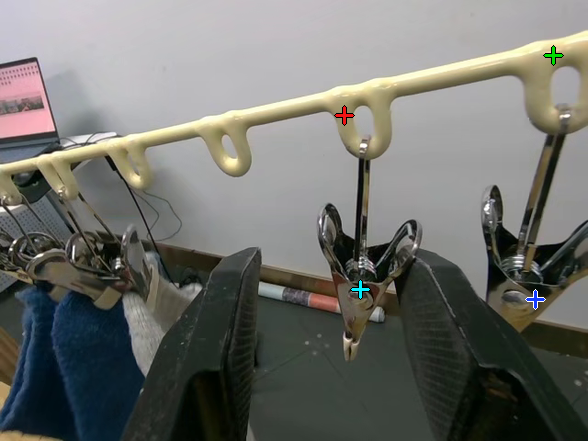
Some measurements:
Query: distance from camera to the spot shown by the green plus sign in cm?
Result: 7.5 centimeters.
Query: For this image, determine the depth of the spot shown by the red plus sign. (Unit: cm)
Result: 9.5 centimeters.
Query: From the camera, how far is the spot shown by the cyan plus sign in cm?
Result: 10.2 centimeters.
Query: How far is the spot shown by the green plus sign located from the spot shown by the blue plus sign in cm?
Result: 6.2 centimeters.
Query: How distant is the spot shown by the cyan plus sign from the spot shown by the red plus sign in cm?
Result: 4.8 centimeters.
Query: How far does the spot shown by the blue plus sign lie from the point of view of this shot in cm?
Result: 9.7 centimeters.
